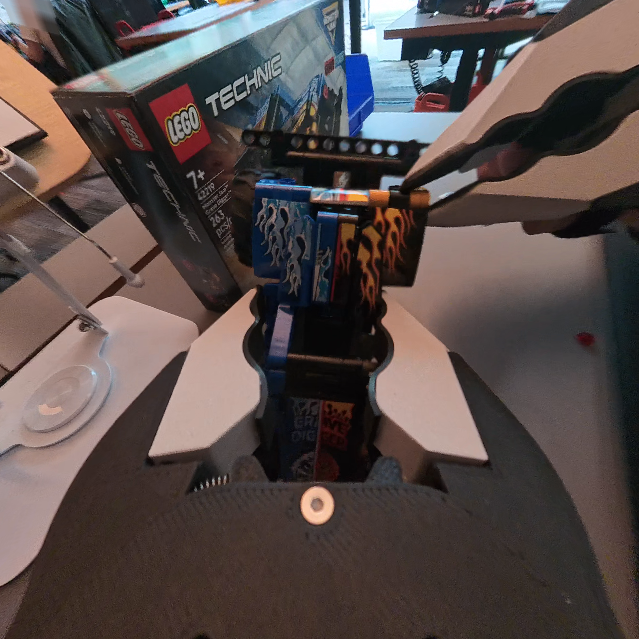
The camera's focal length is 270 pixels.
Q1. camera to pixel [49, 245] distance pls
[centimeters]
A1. Approximately 183.4cm.

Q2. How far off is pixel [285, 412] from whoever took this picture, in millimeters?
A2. Approximately 126mm.

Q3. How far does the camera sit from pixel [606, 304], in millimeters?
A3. Approximately 236mm.

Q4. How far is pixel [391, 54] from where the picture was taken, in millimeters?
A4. Approximately 3016mm.

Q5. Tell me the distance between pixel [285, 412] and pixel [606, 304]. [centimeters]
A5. Approximately 29.6cm.

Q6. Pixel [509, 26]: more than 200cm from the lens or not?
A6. No.

